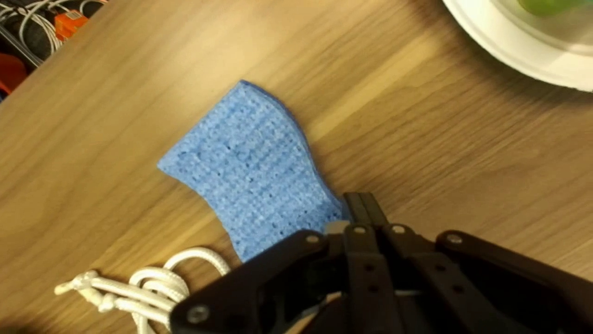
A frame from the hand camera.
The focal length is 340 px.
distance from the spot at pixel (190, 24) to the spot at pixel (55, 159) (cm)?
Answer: 11.5
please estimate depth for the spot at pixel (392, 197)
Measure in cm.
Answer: 20.5
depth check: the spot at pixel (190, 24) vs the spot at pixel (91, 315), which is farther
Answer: spot at pixel (91, 315)
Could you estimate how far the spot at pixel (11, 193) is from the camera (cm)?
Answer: 20.8
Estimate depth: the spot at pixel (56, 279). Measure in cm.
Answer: 22.1
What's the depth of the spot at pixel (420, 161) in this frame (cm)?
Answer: 20.0
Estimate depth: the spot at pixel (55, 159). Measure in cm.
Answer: 20.3
